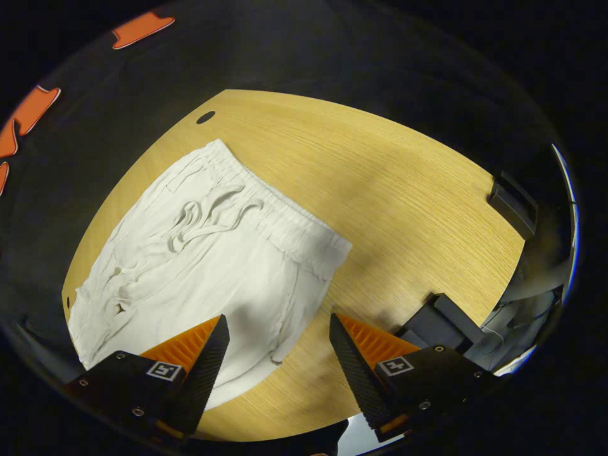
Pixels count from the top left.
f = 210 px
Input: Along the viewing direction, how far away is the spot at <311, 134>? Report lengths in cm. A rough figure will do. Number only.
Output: 26
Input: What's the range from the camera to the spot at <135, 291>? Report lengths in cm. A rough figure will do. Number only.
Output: 20
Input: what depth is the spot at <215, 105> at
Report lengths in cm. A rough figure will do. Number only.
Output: 40
